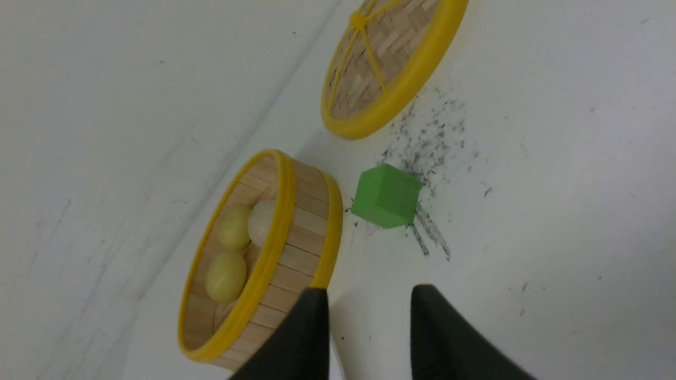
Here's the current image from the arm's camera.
<question>How far off is the spot at pixel (421, 218) from whoever took this picture? (in cm)</question>
<answer>Around 34 centimetres.</answer>
<question>what is distance of the spot at pixel (420, 206) to the camera
(in cm)</question>
<answer>34 centimetres.</answer>
<question>quick check: the spot at pixel (121, 56) or the spot at pixel (310, 326) closer to cam?</question>
<answer>The spot at pixel (310, 326) is nearer.</answer>
<question>Checking: how far is the spot at pixel (129, 65) from my camera right now? (in cm)</question>
<answer>About 74 centimetres from the camera.</answer>
